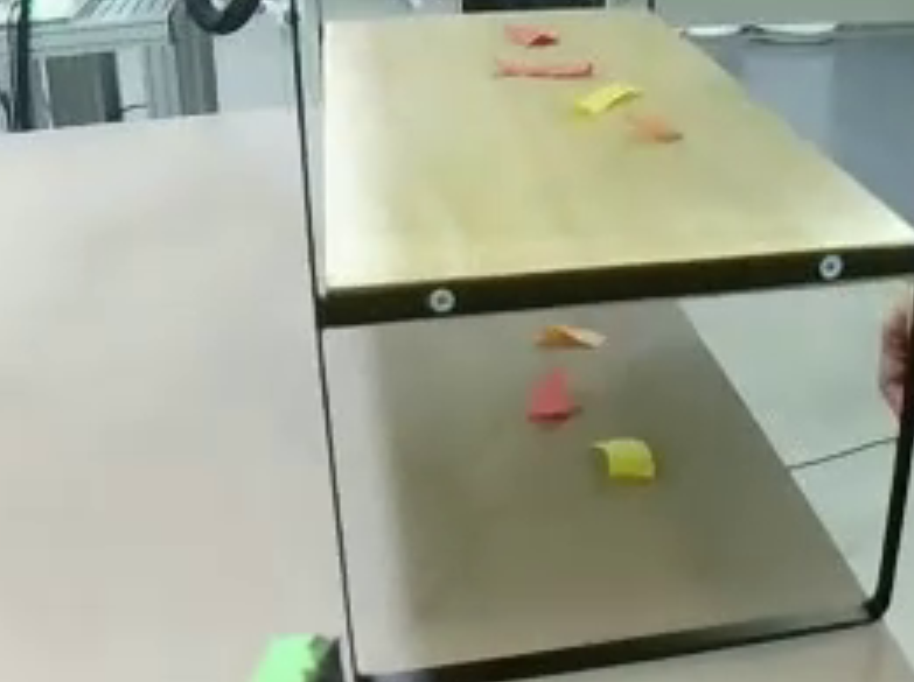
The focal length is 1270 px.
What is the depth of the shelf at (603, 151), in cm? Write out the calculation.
True size ≈ 20.0 cm
Opposite edges: (314, 175), (796, 135)
Size in pixels = √((796 − 314)² + (175 − 135)²) = 484 px
Depth = focal length × true size ÷ size in pixels = 1270 × 20.0 ÷ 484 = 52.5 cm
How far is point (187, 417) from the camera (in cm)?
63.3
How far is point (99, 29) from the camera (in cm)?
221.1
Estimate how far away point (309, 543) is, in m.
0.534
